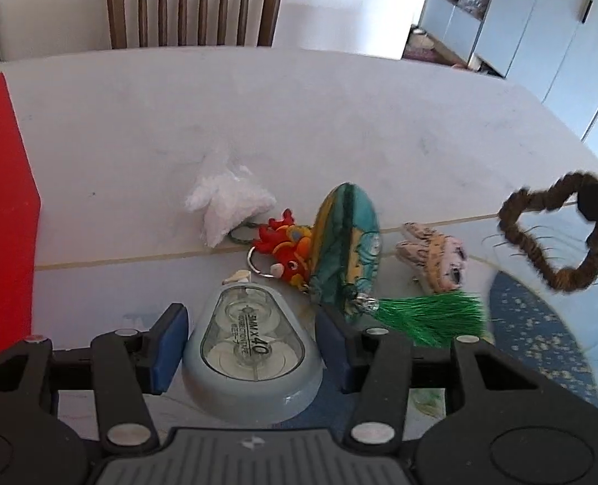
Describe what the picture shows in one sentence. A black gripper with blue pads is at a grey device with a clear window, on a pale table with a few small trinkets and a crumpled white item.
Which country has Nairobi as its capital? Nairobi is the capital of Kenya.
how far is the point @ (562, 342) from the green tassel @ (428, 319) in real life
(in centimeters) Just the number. 13.7
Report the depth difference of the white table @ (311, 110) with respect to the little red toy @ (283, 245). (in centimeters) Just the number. 13.7
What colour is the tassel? The tassel is bright green.
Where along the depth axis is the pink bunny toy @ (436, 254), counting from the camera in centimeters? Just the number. 25.6
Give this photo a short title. Gripper and trinkets on a table
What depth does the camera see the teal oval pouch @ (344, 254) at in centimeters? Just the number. 21.5
